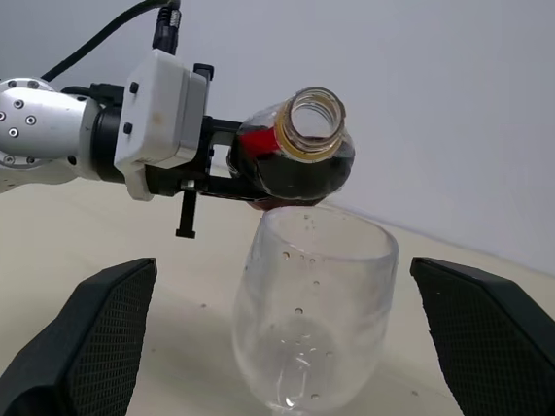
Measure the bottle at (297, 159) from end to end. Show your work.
Physical size ≈ 5.1 cm
Endpoints: (270, 107), (319, 201)
Apparent size = √((319 - 270)² + (201 - 107)²) = 106 px
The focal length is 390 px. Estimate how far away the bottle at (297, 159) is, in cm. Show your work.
Distance from the camera = focal length × physical size / apparent size = 390 × 5.1 / 106 = 18.8 cm
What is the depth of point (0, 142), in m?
0.216
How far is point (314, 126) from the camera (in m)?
0.171
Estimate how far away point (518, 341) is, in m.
0.065
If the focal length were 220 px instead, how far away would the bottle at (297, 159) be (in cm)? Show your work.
Distance from the camera = focal length × physical size / apparent size = 220 × 5.1 / 106 = 10.6 cm
